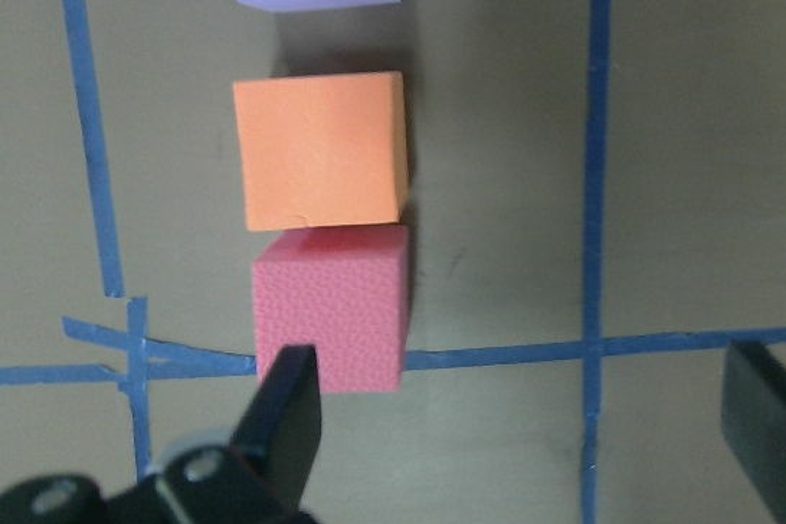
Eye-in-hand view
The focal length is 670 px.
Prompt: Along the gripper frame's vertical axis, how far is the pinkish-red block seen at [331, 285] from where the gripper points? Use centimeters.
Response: down by 2.4 cm

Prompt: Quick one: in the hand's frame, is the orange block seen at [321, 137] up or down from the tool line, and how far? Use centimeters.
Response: up by 3.8 cm

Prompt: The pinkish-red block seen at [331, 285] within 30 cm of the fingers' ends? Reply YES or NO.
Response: YES

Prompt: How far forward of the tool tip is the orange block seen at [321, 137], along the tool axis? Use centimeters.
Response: 11.2 cm

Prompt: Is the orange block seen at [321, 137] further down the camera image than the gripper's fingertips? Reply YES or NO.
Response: NO

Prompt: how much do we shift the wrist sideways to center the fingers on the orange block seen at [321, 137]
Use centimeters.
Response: left by 7.3 cm

